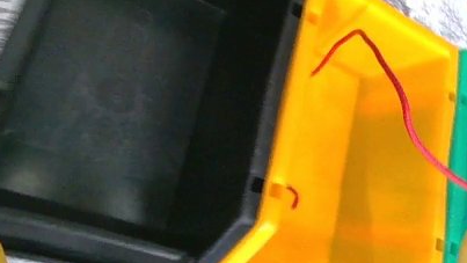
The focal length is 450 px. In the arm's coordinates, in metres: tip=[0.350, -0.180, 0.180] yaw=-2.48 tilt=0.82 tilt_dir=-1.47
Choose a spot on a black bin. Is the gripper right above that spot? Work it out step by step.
Black bin: pixel (137, 80)
Spot straight below the gripper: (92, 224)
Gap right in the picture ≈ 0.031 m
Gap up in the picture ≈ 0.077 m
Picture right, in the arm's axes = (cos(yaw), sin(yaw)) = (cos(-2.48), sin(-2.48)) = (-0.789, -0.614)
Picture up, in the arm's axes = (-sin(yaw), cos(yaw)) = (0.614, -0.789)
Move = gap right × picture right + gap up × picture up = 0.031 × (-0.789, -0.614) + 0.077 × (0.614, -0.789) = (0.023, -0.080) m
Goal = tip + move = (0.350, -0.180) + (0.023, -0.080) = (0.373, -0.260) m
Distance to move = √(0.023² + (-0.080)²) = 0.083 m
Lined up (within 0.02 m)? 0.083 ≥ 0.02, so no
